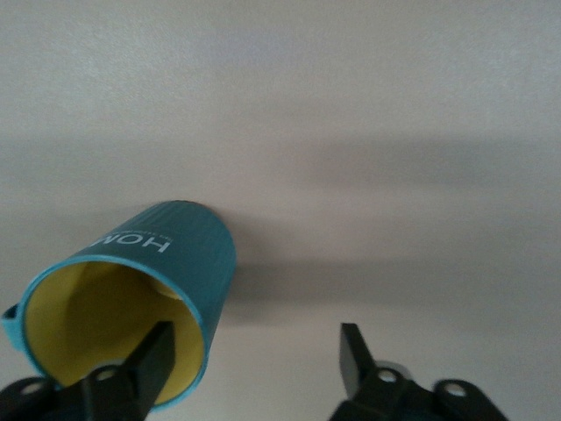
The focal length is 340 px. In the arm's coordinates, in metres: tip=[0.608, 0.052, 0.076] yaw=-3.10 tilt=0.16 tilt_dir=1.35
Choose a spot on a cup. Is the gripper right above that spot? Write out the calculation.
Cup: at (164, 265)
Spot straight below the gripper: (270, 267)
Error right in the image ≈ -0.040 m
Error up in the image ≈ 0.040 m
Image right, in the arm's axes = (cos(yaw), sin(yaw)) = (cos(-3.10), sin(-3.10)) = (-0.999, -0.042)
Image up, in the arm's axes = (-sin(yaw), cos(yaw)) = (0.042, -0.999)
Move = error right × image right + error up × image up = -0.040 × (-0.999, -0.042) + 0.040 × (0.042, -0.999) = (0.042, -0.038) m
New position = tip + move = (0.608, 0.052) + (0.042, -0.038) = (0.650, 0.014) m
Length of the move = √(0.042² + (-0.038)²) = 0.057 m
Lined up (within 0.02 m)? 0.057 ≥ 0.02, so no
